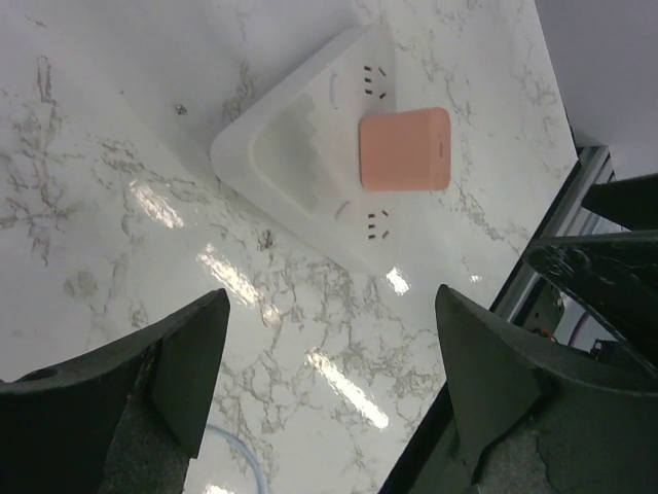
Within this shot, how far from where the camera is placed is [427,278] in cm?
33.4

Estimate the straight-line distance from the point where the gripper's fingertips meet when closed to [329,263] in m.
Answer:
0.122

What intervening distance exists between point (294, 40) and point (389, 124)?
8.0 centimetres

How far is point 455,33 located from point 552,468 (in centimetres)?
33.0

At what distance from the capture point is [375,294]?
0.300m

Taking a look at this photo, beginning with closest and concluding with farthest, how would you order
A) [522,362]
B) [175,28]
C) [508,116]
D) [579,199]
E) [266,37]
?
[522,362] < [175,28] < [266,37] < [508,116] < [579,199]

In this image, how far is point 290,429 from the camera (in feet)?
0.879

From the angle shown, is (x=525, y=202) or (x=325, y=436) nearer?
(x=325, y=436)

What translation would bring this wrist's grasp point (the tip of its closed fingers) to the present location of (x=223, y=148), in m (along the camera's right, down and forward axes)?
(-0.050, -0.064, 0.035)

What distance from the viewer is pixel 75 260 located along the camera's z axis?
0.182 meters

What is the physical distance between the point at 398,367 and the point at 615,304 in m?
0.192

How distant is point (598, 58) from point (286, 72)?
0.404m

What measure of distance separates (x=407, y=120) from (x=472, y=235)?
0.618ft

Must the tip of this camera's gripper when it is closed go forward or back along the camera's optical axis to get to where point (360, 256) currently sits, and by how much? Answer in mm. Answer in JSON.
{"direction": "forward", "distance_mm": 88}

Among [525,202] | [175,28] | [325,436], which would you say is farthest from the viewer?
[525,202]

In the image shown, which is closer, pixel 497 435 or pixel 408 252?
pixel 497 435

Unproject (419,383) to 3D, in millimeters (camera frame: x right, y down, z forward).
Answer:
(73, 116, 346)

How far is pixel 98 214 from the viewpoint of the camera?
0.609 feet

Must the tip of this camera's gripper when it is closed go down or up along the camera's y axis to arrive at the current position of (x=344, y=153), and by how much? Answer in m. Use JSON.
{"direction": "up", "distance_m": 0.070}

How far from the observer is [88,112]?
178mm

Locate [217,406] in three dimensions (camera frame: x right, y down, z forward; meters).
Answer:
(-0.069, 0.092, 0.234)

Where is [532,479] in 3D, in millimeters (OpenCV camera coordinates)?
(38, 45, 78)

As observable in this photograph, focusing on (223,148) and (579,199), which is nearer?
(223,148)

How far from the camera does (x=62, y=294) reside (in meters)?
0.181

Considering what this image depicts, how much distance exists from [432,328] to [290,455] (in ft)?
0.505

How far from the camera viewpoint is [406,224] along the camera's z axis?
31.1cm

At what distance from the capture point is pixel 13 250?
16.8 cm
